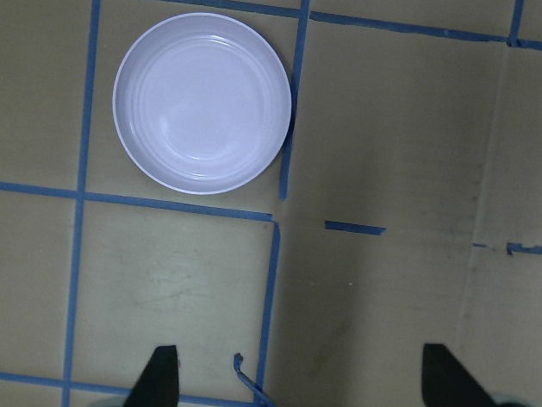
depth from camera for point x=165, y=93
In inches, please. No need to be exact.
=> 18 in, roughly.
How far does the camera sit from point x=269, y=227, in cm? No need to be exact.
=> It's roughly 49 cm from the lens.
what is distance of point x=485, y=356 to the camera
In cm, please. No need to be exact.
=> That's 50 cm.
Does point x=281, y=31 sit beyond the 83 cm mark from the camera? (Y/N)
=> N
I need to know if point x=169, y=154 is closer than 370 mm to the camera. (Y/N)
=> N
